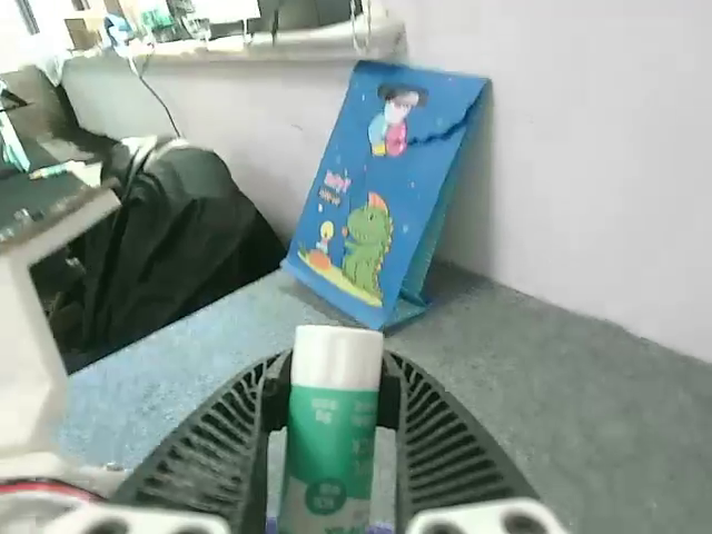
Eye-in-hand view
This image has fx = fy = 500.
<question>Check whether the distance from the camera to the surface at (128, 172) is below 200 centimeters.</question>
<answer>yes</answer>
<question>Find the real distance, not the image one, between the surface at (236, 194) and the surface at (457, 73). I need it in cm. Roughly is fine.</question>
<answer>Around 42 centimeters, point to point.</answer>
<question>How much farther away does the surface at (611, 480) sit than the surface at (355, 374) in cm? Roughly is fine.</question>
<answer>Roughly 23 centimeters.</answer>
